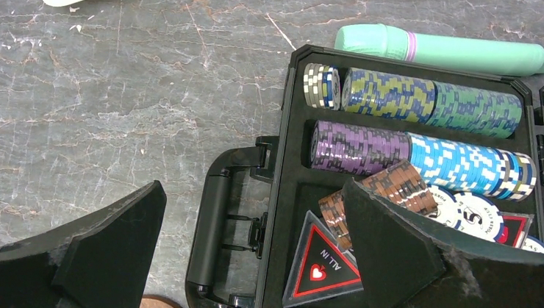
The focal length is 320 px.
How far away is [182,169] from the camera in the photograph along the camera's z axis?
0.292 meters

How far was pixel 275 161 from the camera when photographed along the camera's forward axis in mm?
249

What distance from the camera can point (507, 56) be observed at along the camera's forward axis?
31.6cm

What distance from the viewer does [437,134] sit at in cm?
26.2

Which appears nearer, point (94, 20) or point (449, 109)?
point (449, 109)

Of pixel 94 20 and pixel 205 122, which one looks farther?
pixel 94 20

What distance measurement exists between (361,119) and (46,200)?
0.934ft

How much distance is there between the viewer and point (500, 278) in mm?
56

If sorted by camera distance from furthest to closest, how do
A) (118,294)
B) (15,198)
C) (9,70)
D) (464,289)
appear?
(9,70) > (15,198) > (118,294) > (464,289)

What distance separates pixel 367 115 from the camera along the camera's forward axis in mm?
262

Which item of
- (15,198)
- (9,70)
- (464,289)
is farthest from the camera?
(9,70)

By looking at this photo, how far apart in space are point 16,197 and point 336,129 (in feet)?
0.942

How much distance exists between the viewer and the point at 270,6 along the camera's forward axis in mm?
348

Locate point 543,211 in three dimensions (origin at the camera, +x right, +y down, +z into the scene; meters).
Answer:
(0.208, 0.044, 0.253)

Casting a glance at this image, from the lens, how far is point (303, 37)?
34.0cm

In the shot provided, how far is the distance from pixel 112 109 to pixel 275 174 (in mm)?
179

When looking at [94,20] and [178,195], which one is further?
[94,20]

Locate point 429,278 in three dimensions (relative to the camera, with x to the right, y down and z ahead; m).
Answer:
(0.038, 0.030, 0.078)

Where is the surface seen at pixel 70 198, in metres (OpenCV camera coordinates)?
(-0.182, 0.040, 0.278)

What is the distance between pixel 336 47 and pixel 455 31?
148mm

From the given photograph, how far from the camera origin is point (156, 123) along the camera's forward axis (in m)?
0.302

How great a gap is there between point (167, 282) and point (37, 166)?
6.43 inches

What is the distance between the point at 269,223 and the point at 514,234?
0.178 metres
